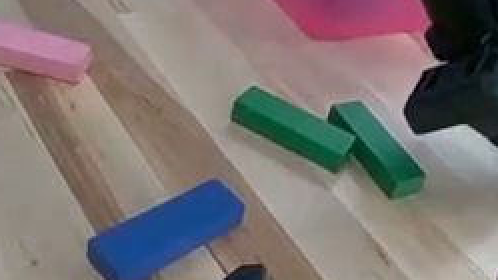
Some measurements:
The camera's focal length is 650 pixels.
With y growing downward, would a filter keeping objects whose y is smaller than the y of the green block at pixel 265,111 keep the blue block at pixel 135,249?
no
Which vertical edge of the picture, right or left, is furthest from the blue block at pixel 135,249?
right
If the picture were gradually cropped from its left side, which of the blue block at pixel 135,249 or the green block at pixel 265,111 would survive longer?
the green block
